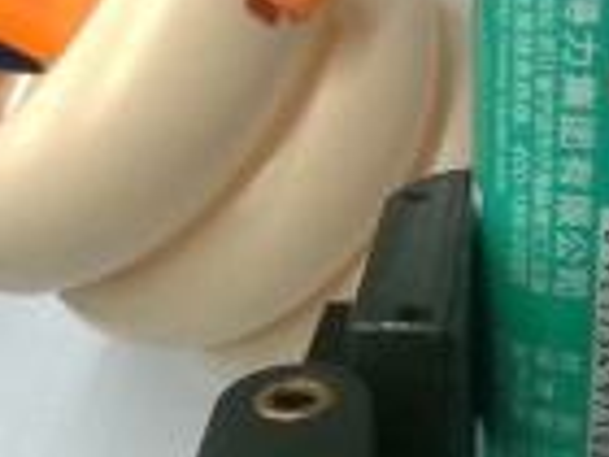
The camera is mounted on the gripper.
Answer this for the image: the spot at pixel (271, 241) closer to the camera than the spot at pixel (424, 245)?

No

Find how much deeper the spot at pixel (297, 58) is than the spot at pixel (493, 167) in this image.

Around 6.8 centimeters

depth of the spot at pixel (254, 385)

Around 7.5 centimeters

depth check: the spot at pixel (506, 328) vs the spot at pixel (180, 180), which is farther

The spot at pixel (180, 180)

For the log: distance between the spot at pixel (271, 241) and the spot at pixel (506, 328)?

Around 8.0 centimeters

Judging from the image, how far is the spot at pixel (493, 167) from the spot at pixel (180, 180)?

Around 7.4 centimeters

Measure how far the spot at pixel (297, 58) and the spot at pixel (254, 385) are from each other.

Around 9.1 centimeters

